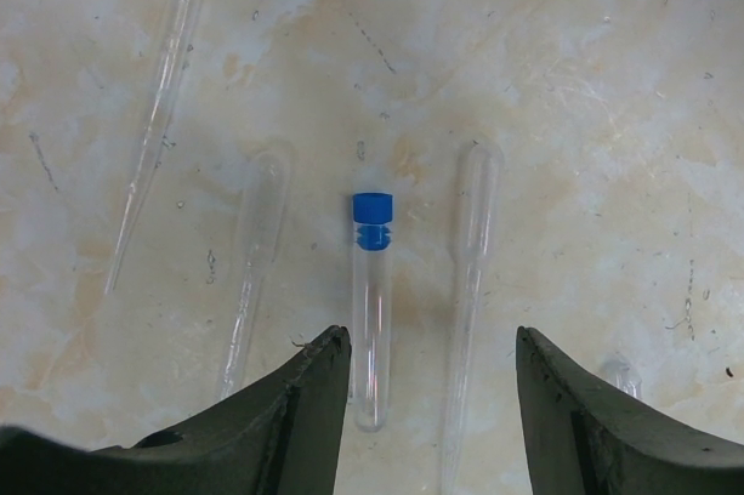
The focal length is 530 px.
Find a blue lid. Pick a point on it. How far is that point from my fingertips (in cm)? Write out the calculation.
Where the fingertips would meet: at (432, 341), depth ≈ 14.9 cm
Blue lid: at (372, 203), depth ≈ 16.4 cm
Forward = object depth - fingertip depth = 16.4 - 14.9 = 1.5 cm
Right of the fingertips ≈ -1.9 cm
Down from the fingertips ≈ -4.1 cm
Distance = √(forward² + right² + down²) = √(1.5² + (-1.9)² + (-4.1)²) = 4.8 cm
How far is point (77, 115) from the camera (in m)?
0.155
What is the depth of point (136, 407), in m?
0.182
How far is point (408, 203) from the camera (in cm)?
17.4
